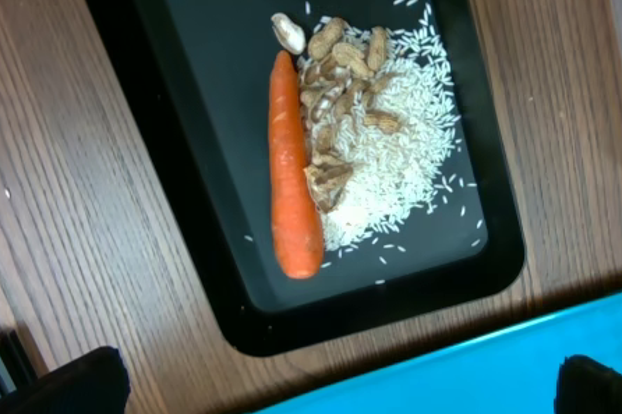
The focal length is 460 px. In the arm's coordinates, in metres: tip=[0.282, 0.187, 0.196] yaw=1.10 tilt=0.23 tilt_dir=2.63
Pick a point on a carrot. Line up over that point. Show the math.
Carrot: pixel (296, 226)
Spot straight below the gripper: (339, 203)
Offset right in the picture ≈ -0.025 m
Offset up in the picture ≈ -0.014 m
Picture right, in the arm's axes = (cos(yaw), sin(yaw)) = (cos(1.10), sin(1.10)) = (0.454, 0.891)
Picture up, in the arm's axes = (-sin(yaw), cos(yaw)) = (-0.891, 0.454)
Move = offset right × picture right + offset up × picture up = -0.025 × (0.454, 0.891) + (-0.014) × (-0.891, 0.454) = (0.001, -0.029) m
Target = tip + move = (0.282, 0.187) + (0.001, -0.029) = (0.283, 0.158) m
Length of the move = √(0.001² + (-0.029)²) = 0.029 m
Lined up to begin with (within 0.02 m)? 0.029 ≥ 0.02, so no
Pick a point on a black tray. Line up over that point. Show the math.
Black tray: pixel (181, 11)
Spot straight below the gripper: (339, 203)
Offset right in the picture ≈ -0.095 m
Offset up in the picture ≈ 0.109 m
Picture right, in the arm's axes = (cos(yaw), sin(yaw)) = (cos(1.10), sin(1.10)) = (0.454, 0.891)
Picture up, in the arm's axes = (-sin(yaw), cos(yaw)) = (-0.891, 0.454)
Move = offset right × picture right + offset up × picture up = -0.095 × (0.454, 0.891) + 0.109 × (-0.891, 0.454) = (-0.140, -0.035) m
Target = tip + move = (0.282, 0.187) + (-0.140, -0.035) = (0.142, 0.152) m
Length of the move = √((-0.140)² + (-0.035)²) = 0.144 m
Lined up to begin with (within 0.02 m)? 0.144 ≥ 0.02, so no
